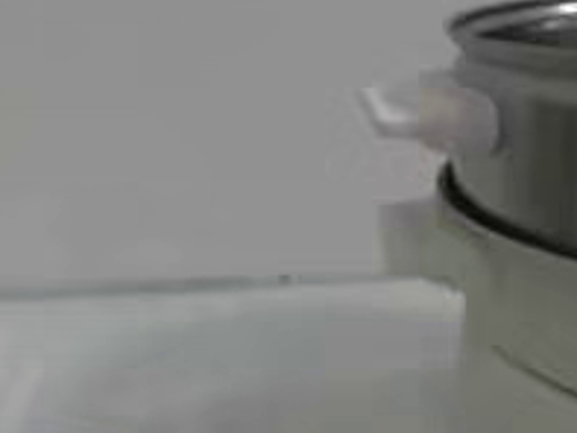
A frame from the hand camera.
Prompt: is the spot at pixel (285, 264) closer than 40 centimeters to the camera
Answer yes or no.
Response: no

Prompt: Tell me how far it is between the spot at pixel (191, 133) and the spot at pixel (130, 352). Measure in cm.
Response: 17.6

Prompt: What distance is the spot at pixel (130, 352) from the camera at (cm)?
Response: 65.0

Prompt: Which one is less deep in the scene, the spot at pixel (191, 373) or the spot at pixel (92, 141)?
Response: spot at pixel (191, 373)

